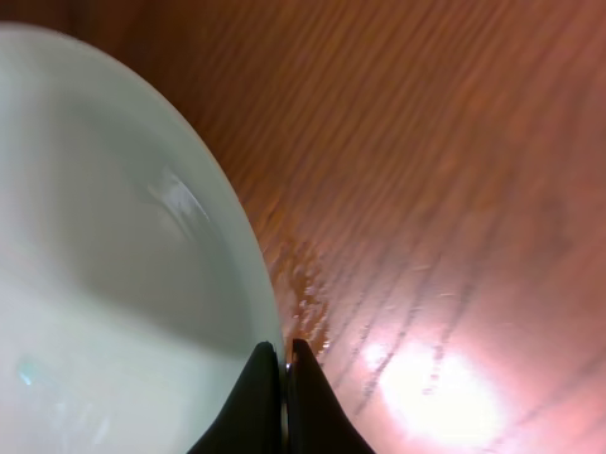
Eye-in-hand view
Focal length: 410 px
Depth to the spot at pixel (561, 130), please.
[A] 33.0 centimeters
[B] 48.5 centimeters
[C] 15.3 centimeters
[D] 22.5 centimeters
[C]
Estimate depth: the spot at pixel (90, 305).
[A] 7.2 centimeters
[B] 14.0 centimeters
[B]
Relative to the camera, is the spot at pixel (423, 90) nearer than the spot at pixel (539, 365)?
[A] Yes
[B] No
[A]
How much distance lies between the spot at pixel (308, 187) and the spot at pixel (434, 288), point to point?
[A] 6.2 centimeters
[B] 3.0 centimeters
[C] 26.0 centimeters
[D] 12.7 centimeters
[A]
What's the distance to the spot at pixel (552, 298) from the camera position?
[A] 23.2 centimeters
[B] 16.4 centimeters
[B]
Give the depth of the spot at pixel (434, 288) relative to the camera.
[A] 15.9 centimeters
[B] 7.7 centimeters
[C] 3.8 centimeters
[A]
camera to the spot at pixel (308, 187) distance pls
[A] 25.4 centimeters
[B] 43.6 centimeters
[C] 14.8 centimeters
[C]
